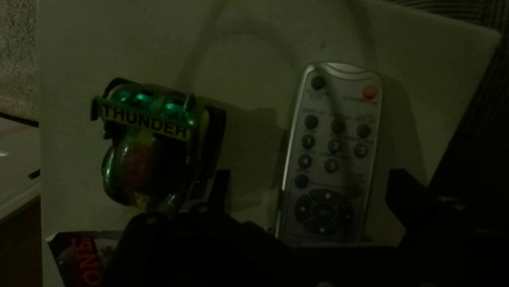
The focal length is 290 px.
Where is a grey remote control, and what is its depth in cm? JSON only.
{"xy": [329, 164], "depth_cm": 15.2}
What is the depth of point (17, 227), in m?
0.646
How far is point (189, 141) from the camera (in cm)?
14.3
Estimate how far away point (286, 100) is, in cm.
17.3
